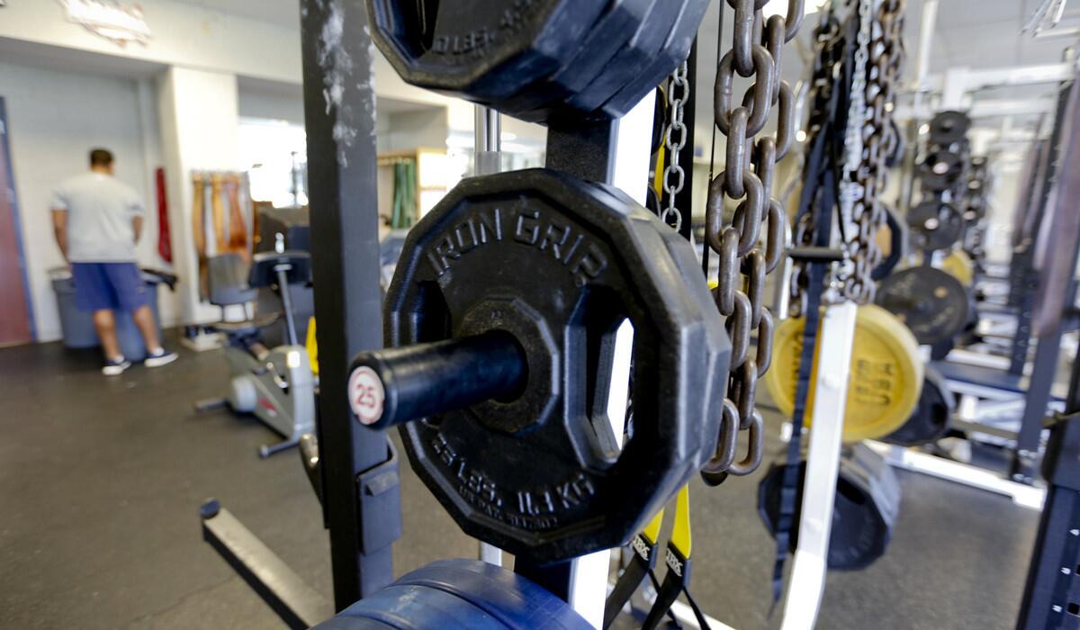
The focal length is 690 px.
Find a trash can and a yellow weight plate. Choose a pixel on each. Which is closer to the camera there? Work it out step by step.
Trash can: at (85, 320), depth ≈ 470.0 cm
Yellow weight plate: at (868, 380), depth ≈ 213.2 cm
Compare the depths: 213.2 < 470.0
Answer: yellow weight plate
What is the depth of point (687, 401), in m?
0.77
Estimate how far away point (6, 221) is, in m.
4.66
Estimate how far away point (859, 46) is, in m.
1.54
